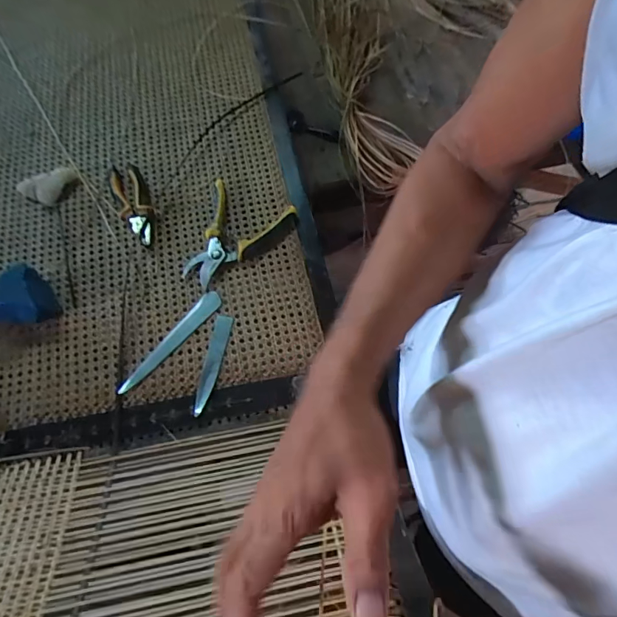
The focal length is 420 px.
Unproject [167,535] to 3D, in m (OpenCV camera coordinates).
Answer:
(-0.152, 0.245, 0.454)

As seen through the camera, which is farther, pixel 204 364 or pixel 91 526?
pixel 204 364

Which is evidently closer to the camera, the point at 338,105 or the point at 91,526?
the point at 91,526

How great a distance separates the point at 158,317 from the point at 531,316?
0.50 meters

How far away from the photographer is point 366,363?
0.27 metres

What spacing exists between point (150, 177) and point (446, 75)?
678mm

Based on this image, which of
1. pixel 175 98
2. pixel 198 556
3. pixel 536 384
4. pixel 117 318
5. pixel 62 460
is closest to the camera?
pixel 536 384

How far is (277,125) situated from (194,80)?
0.638 feet

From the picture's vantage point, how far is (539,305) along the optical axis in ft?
0.75

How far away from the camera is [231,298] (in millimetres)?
614

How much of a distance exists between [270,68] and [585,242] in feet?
2.52

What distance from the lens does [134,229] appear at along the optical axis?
649mm

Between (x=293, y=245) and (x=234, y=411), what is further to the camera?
(x=293, y=245)

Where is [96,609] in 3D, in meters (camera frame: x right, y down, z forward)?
(-0.202, 0.287, 0.401)

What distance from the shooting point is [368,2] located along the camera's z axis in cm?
103.6

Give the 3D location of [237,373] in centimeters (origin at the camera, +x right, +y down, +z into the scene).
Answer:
(-9.7, 8.9, 57.1)

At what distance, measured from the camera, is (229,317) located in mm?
602

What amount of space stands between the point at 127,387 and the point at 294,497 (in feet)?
1.31

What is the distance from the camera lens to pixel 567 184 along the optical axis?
39.2 centimetres

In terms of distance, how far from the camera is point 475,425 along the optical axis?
28.7 cm

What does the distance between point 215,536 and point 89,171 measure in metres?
0.60

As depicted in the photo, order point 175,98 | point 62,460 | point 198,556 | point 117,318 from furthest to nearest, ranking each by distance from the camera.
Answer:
point 175,98, point 117,318, point 62,460, point 198,556

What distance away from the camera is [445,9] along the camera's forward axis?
98.3 cm
